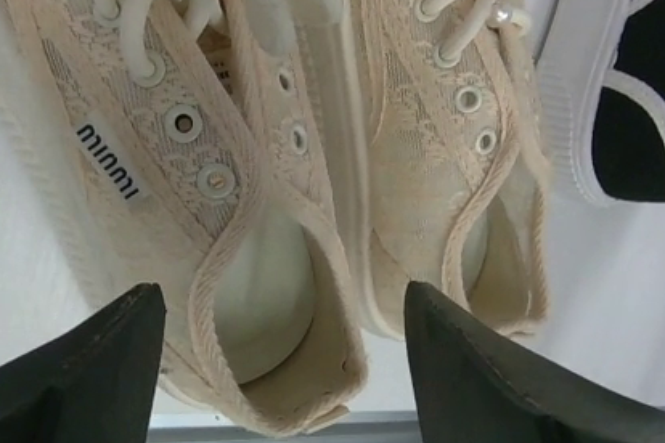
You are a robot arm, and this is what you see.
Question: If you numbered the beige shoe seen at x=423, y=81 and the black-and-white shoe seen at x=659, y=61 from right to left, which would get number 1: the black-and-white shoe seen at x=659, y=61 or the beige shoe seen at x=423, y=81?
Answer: The black-and-white shoe.

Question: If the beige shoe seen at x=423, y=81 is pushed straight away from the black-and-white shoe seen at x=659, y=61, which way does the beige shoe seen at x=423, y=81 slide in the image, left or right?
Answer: Left.

